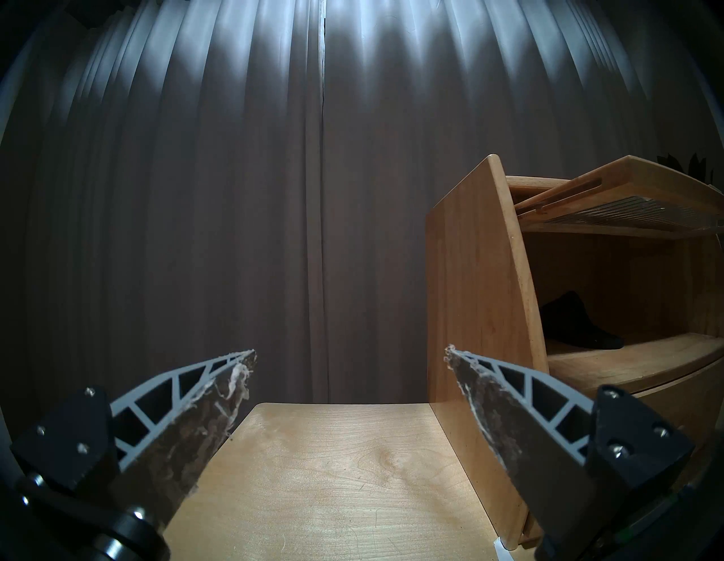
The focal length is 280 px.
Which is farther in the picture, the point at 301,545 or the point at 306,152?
the point at 306,152

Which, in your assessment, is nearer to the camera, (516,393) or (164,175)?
(516,393)

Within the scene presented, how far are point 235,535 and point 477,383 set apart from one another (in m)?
0.317

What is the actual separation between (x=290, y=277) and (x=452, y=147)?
875 millimetres

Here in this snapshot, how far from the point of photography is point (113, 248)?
1.076 metres

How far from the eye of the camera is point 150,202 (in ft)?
3.564

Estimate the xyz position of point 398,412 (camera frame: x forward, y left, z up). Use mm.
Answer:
(507, -77, -254)

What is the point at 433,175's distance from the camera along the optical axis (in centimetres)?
112.6

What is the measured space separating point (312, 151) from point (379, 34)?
2.326ft

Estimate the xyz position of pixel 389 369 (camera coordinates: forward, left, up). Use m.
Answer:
(1.075, -0.123, -0.356)

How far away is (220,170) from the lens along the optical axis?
43.34 inches

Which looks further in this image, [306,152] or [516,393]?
[306,152]

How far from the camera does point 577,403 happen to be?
61 millimetres

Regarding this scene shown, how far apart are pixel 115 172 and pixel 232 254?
0.762 meters

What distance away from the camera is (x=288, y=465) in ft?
1.177

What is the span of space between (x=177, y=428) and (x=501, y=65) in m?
1.692

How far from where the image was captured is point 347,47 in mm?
1151

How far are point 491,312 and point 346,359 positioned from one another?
86.6cm

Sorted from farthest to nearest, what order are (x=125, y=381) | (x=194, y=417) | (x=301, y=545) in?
(x=125, y=381)
(x=301, y=545)
(x=194, y=417)

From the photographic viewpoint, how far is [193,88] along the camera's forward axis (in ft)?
3.676

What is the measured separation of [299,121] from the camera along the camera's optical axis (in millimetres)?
1116

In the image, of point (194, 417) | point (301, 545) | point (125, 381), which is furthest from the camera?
point (125, 381)

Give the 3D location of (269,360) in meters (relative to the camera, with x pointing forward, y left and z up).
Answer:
(1.070, 0.351, -0.323)
